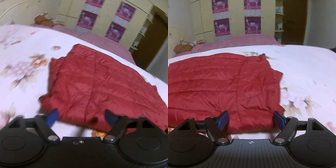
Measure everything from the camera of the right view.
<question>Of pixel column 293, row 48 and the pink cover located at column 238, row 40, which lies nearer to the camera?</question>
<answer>pixel column 293, row 48</answer>
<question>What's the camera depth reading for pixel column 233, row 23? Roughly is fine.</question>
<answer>1.9 meters</answer>
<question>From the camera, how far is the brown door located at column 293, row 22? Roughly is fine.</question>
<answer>2.2 meters</answer>
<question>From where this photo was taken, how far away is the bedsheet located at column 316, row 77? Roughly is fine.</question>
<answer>0.3 meters</answer>
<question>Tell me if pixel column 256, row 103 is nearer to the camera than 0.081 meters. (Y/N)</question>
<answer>N</answer>
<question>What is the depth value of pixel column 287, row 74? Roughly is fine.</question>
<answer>0.3 meters</answer>
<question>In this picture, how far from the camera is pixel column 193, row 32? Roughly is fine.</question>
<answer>1.9 meters</answer>
